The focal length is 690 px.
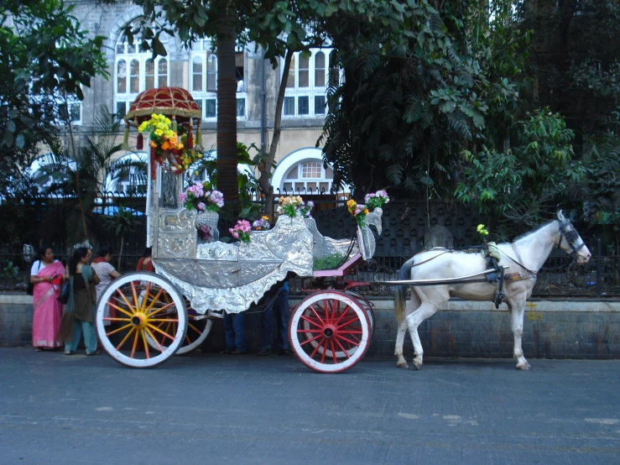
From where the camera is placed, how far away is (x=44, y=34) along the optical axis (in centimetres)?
1044

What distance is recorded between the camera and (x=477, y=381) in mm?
8109

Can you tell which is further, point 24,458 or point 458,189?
point 458,189

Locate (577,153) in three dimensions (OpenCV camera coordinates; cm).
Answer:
(640, -190, 1661)

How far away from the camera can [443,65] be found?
11125 millimetres

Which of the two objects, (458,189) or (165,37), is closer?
(458,189)

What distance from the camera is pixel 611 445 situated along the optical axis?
18.7ft

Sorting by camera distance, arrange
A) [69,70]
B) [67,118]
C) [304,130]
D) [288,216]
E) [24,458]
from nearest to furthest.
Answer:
[24,458], [288,216], [69,70], [67,118], [304,130]

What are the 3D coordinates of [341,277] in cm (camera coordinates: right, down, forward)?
(44, 63, 981)

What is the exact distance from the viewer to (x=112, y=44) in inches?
877

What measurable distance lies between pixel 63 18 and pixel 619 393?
9.87 m

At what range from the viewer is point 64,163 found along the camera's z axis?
1357 cm

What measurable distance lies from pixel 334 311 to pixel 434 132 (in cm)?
480

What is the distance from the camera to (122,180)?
13.7 m

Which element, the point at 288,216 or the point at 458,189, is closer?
the point at 288,216

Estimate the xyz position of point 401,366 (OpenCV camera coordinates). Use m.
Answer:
(1.17, 1.72, 8.92)

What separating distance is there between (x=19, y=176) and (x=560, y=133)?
9792 mm

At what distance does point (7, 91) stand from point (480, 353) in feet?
28.9

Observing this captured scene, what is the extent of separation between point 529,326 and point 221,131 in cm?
575

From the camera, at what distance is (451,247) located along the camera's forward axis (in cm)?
1131

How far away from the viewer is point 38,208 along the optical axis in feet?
40.6

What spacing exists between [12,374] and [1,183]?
5.14 m

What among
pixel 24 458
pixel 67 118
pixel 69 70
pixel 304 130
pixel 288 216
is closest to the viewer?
pixel 24 458
